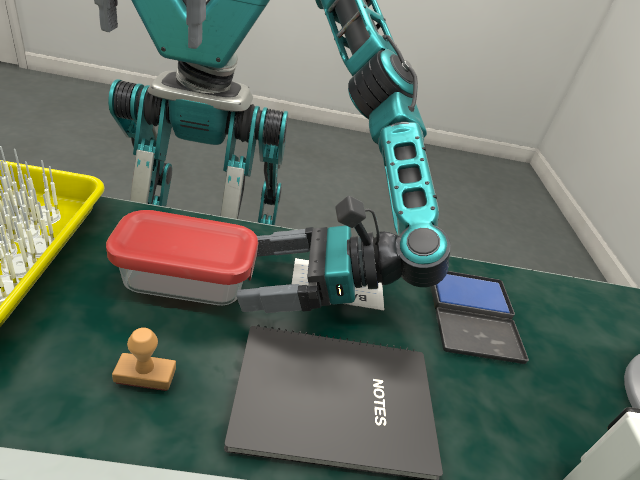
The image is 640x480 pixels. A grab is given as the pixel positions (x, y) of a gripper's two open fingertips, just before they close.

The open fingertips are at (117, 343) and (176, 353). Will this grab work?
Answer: Yes

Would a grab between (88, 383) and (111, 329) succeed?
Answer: No

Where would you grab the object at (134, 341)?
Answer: [[110, 346], [176, 367]]

